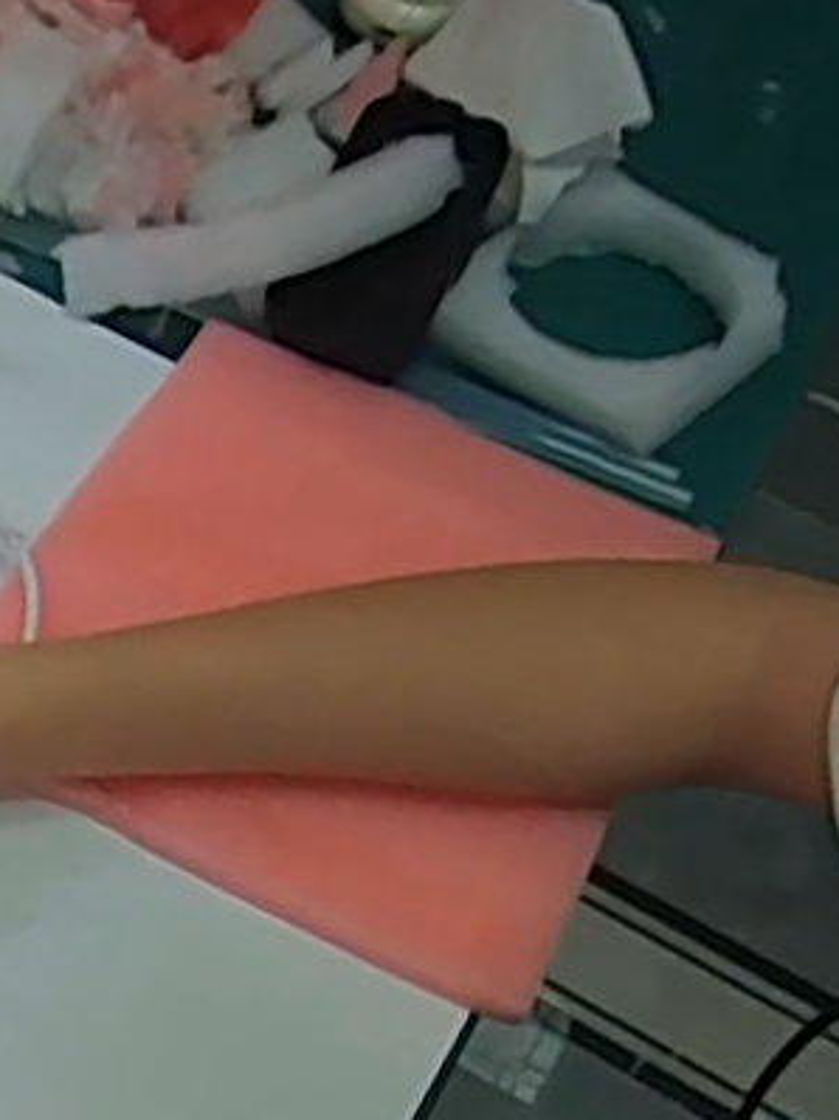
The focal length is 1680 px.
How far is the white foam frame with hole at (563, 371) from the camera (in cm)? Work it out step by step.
Edge pixels: (492, 235), (744, 380)
Physical span: about 9.6 cm
Span in pixels = sqrt((744 - 492)^2 + (380 - 235)^2) = 291 px
Depth = focal length * physical span / span in pixels = 1680 * 9.6 / 291 = 55.4 cm
